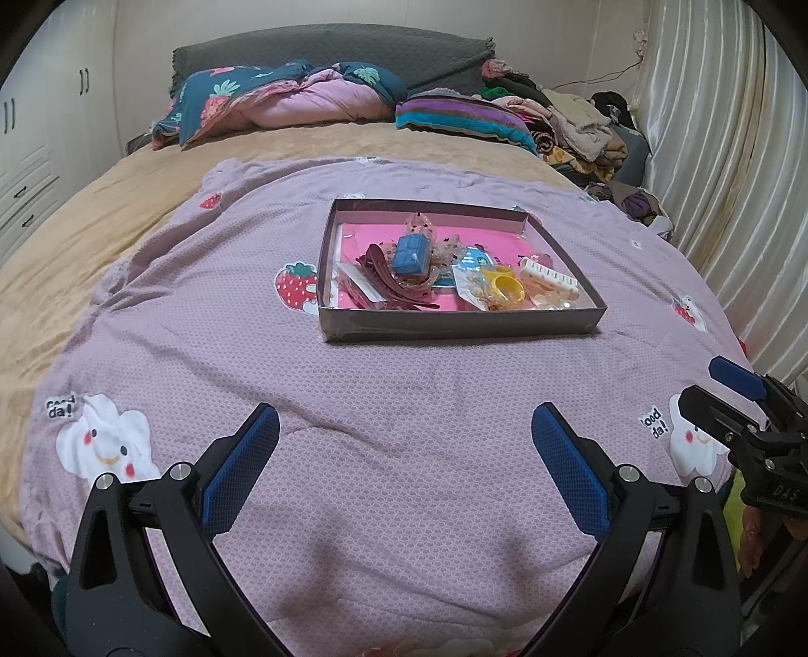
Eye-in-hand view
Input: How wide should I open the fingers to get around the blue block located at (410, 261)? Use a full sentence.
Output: The estimated width of the blue block located at (410, 261) is 3.5cm.
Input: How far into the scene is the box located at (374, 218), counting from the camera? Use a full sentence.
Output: From the look of it, the box located at (374, 218) is 42.3cm from the camera.
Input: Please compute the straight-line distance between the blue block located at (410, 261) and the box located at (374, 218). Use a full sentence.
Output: The distance of the blue block located at (410, 261) from the box located at (374, 218) is about 15.7cm.
